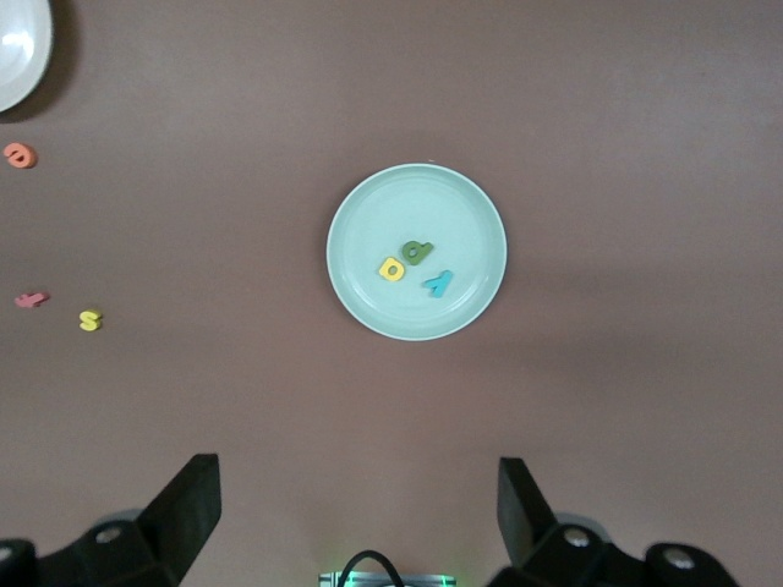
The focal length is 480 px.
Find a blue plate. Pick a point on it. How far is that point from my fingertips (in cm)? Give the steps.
Where the fingertips would meet: at (363, 467), depth ≈ 16.4 cm
Blue plate: at (414, 292), depth ≈ 55.4 cm
Forward = object depth - fingertip depth = 55.4 - 16.4 = 39.0 cm
Right of the fingertips ≈ 3.4 cm
Down from the fingertips ≈ -6.3 cm
Straight-line distance = √(forward² + right² + down²) = √(39.0² + 3.4² + (-6.3)²) = 39.7 cm
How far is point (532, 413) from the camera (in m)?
0.602
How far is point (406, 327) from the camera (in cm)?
55.6
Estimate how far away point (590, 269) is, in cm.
55.2
